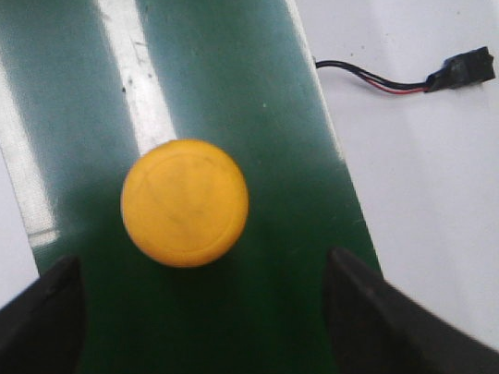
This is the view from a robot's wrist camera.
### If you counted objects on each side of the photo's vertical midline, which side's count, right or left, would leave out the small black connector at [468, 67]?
left

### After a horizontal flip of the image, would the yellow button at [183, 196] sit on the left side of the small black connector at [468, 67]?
no

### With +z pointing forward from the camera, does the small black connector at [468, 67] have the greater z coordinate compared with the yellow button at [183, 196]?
yes

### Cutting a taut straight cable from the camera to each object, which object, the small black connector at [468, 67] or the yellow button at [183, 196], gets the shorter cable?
the yellow button

